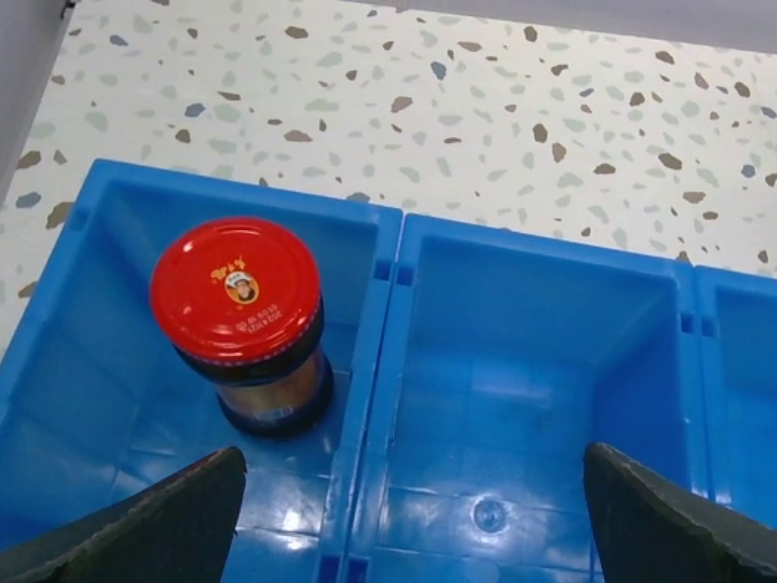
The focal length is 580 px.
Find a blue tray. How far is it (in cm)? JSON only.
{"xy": [93, 412], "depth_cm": 28.5}
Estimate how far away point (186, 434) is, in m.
0.337
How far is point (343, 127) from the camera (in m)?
0.447
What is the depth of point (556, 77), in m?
0.502
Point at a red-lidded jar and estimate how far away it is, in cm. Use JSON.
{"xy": [235, 288], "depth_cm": 23.0}
